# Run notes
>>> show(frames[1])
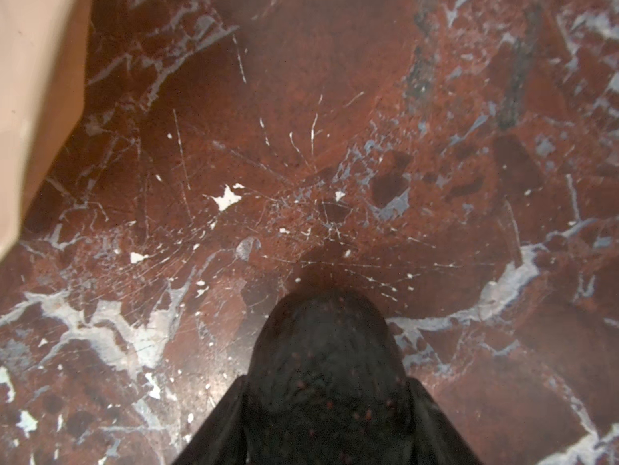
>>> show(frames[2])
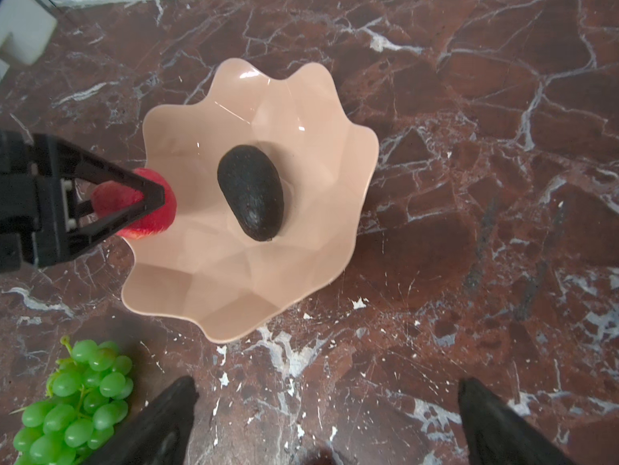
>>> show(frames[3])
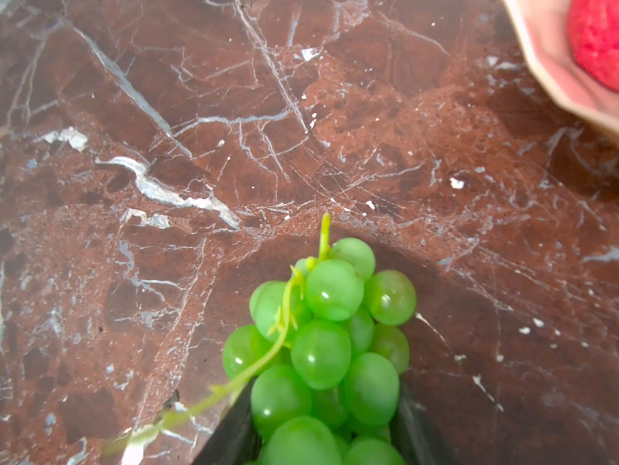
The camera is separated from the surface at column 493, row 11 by 0.153 m.
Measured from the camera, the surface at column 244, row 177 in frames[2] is 0.249 m away.
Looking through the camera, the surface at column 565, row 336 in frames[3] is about 0.100 m away.
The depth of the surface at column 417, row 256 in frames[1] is 0.121 m.
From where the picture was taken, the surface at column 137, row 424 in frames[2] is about 0.073 m away.
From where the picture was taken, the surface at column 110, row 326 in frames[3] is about 0.154 m away.
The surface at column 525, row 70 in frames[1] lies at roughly 0.115 m from the camera.
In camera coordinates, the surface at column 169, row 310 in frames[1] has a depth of 0.131 m.
